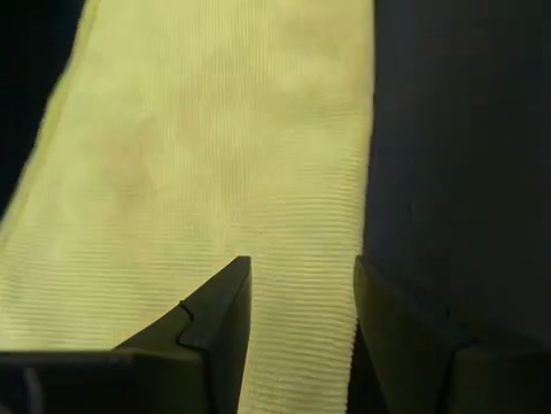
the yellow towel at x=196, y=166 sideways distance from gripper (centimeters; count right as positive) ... -4
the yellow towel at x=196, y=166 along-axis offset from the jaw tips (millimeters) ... 62
